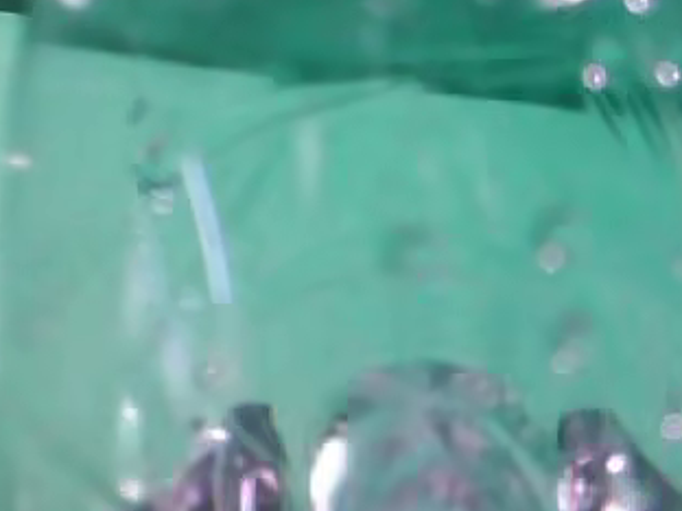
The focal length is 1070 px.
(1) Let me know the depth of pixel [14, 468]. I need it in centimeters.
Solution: 42.6 cm
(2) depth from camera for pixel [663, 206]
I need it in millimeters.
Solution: 455 mm
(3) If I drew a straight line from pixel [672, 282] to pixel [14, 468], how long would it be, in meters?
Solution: 0.265 m
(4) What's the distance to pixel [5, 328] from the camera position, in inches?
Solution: 18.8 in
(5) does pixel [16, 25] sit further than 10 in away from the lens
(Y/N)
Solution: Y
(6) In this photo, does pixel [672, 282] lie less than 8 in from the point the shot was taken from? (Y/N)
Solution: N
